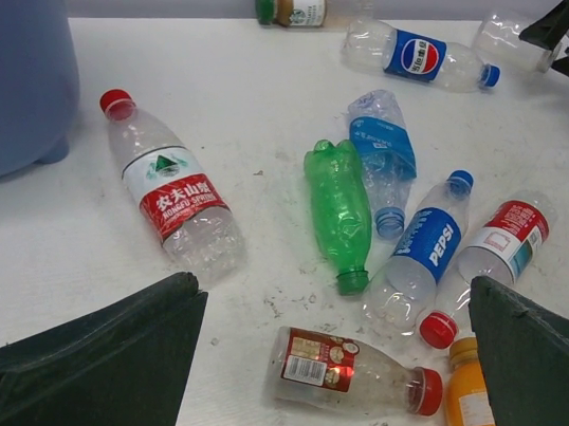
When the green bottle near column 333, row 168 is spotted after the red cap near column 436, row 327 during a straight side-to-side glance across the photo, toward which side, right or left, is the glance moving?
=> left
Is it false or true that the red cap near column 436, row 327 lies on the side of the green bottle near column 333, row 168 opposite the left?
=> true
